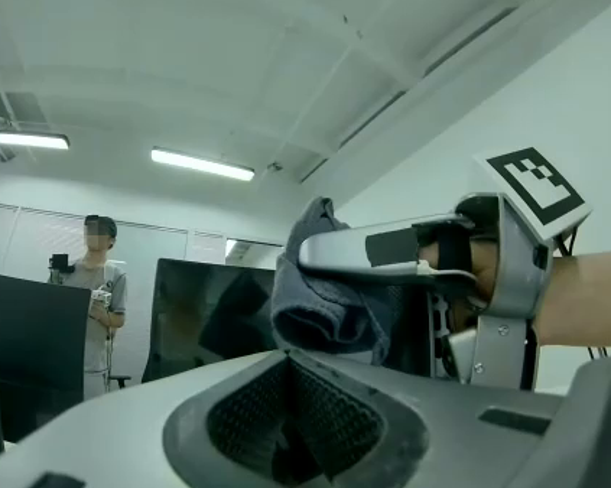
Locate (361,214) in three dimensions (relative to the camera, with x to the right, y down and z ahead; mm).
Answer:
(638, -333, 2430)

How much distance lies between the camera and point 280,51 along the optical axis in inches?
70.59

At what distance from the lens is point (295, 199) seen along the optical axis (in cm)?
382.3

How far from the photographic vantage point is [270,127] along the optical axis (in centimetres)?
261.7

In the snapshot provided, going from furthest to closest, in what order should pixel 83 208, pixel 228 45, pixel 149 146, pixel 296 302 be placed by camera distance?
pixel 149 146 → pixel 83 208 → pixel 228 45 → pixel 296 302

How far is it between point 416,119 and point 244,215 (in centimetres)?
259.1

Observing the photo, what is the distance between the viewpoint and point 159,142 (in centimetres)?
262.9

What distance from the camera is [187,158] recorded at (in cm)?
203.0

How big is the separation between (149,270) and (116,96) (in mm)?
2111

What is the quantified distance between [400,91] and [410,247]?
117.90 inches

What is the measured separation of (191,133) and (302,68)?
5.692ft

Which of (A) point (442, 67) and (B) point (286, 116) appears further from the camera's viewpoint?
(B) point (286, 116)

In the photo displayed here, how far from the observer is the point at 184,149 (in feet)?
9.417

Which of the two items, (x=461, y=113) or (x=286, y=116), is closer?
(x=461, y=113)

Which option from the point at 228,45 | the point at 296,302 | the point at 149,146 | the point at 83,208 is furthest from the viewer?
the point at 149,146

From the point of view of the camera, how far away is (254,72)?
6.580ft

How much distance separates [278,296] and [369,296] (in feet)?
0.184

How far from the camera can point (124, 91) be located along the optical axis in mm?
1638

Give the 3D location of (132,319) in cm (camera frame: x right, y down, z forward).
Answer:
(-191.1, 85.9, 191.6)

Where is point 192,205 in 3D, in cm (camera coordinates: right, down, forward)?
(-156.4, -54.2, 277.1)

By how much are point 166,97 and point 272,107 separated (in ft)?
4.221

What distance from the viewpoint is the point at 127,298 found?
1961mm

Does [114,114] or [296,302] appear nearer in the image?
[296,302]
